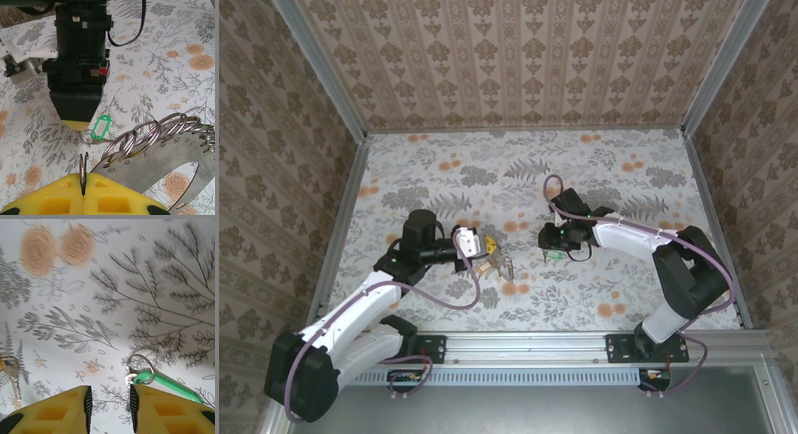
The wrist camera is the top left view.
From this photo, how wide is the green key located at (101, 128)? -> approximately 2.5 centimeters
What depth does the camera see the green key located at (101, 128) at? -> approximately 32.8 centimeters
